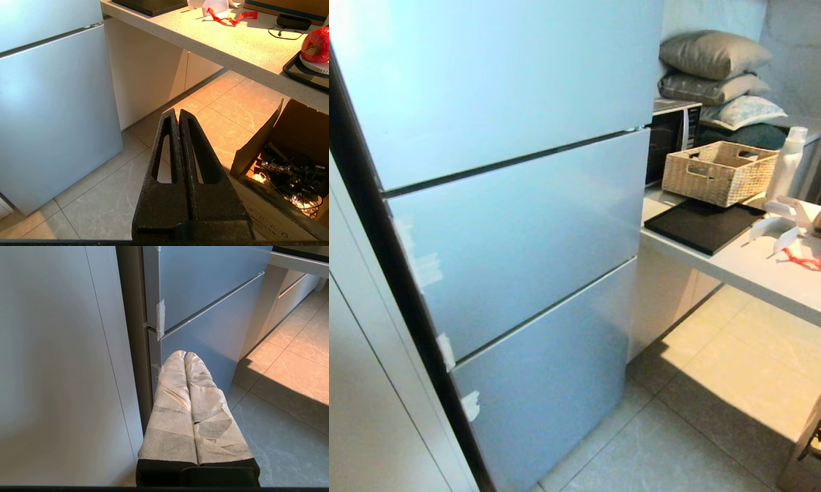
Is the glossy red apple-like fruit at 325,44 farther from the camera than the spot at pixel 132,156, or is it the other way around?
The spot at pixel 132,156 is farther.
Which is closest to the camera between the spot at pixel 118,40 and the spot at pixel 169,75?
The spot at pixel 118,40, I think.
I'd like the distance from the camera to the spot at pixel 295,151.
I'd estimate 1143 millimeters.
